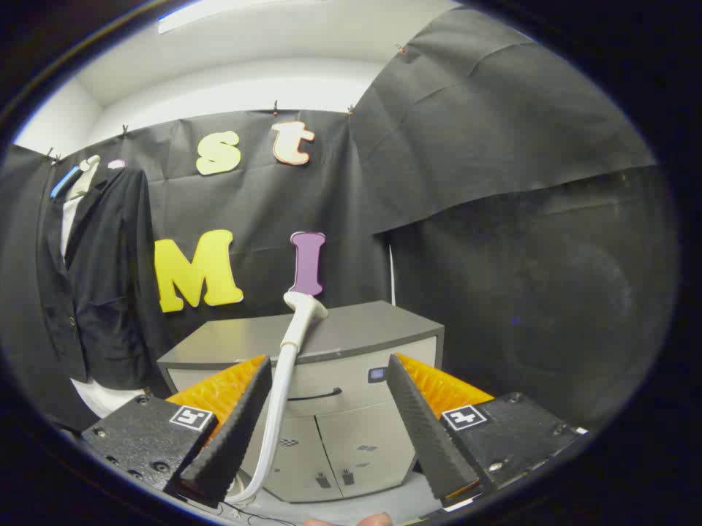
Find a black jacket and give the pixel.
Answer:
(97, 286)

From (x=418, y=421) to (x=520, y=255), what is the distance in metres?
0.498

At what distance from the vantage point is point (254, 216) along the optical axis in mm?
870

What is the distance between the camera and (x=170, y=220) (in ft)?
2.387

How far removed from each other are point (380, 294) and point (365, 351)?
635 millimetres

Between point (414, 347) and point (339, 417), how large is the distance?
0.229 meters

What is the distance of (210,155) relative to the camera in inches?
31.36

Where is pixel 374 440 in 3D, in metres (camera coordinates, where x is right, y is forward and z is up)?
(0.068, 0.403, -0.487)

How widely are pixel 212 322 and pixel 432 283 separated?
0.708m

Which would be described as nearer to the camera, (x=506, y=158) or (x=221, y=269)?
(x=506, y=158)

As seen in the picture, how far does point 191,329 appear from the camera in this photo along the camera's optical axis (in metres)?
0.752

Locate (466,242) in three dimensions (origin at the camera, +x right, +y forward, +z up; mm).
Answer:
(309, 575, 64)

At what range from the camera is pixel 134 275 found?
0.370 metres

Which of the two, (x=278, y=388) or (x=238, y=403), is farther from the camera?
(x=278, y=388)

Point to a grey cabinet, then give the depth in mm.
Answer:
[364, 329], 480 mm

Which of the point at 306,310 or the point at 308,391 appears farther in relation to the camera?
the point at 306,310

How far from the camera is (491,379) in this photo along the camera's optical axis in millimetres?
484

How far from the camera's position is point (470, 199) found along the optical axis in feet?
1.624

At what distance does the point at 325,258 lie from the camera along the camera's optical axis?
1.019m
